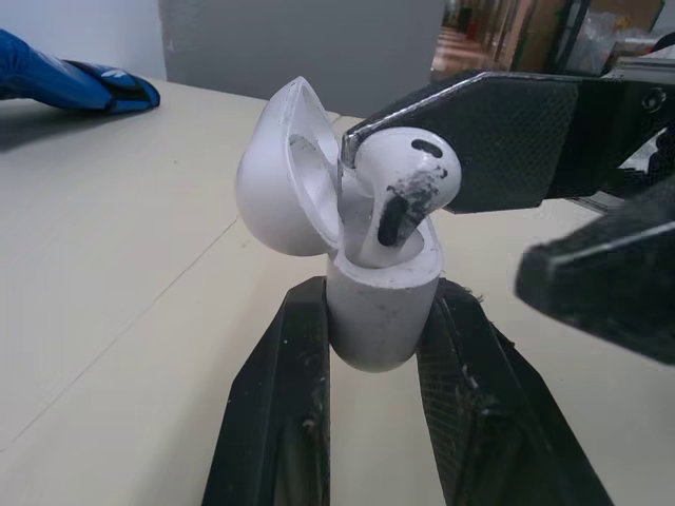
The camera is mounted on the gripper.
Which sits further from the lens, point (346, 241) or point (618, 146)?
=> point (618, 146)
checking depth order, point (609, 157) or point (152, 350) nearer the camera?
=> point (609, 157)
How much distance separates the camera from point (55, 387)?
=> 8 inches
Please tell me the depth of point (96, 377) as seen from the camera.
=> 8 inches
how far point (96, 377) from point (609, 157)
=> 9 inches
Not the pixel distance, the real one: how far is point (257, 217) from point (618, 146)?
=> 3 inches
